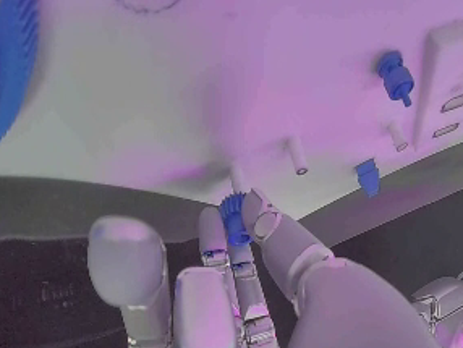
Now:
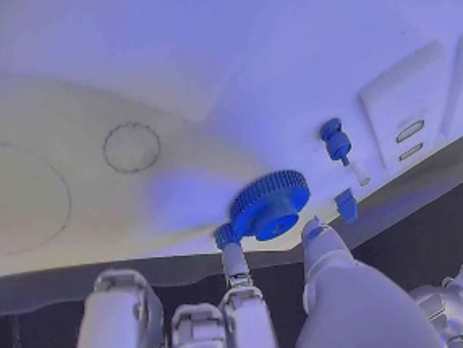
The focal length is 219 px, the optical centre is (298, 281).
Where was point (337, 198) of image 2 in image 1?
[358, 167]
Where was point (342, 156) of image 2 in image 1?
[403, 95]
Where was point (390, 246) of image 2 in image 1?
[384, 244]
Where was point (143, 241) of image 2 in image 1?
[126, 157]
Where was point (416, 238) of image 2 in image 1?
[411, 239]
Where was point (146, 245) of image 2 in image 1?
[130, 164]
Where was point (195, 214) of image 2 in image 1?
[202, 129]
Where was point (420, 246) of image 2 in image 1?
[414, 248]
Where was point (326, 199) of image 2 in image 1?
[347, 165]
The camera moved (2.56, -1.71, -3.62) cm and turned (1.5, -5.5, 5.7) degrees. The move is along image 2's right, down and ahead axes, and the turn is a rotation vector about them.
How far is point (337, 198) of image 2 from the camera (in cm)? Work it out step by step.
In image 1: (358, 167)
Lens distortion: too large to triangulate
Depth ~ 22.4 cm
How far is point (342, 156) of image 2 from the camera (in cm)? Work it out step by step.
In image 1: (403, 95)
Lens distortion: too large to triangulate
Depth ~ 11.7 cm
